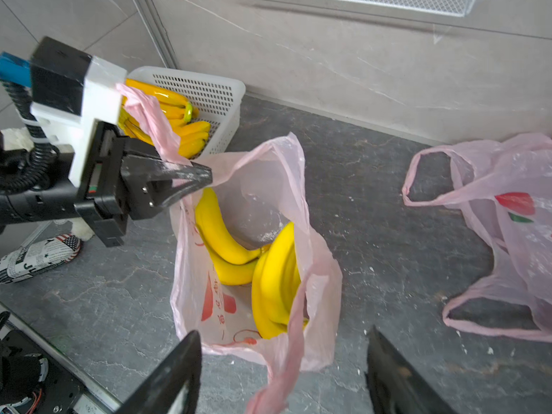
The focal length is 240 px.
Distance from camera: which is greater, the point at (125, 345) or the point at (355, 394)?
the point at (125, 345)
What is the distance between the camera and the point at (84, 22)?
0.591 m
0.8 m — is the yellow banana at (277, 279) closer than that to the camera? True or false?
true
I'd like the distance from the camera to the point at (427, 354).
0.377 m
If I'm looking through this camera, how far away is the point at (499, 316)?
0.386 m
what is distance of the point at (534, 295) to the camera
0.366 m
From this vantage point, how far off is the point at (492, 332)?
0.345 m
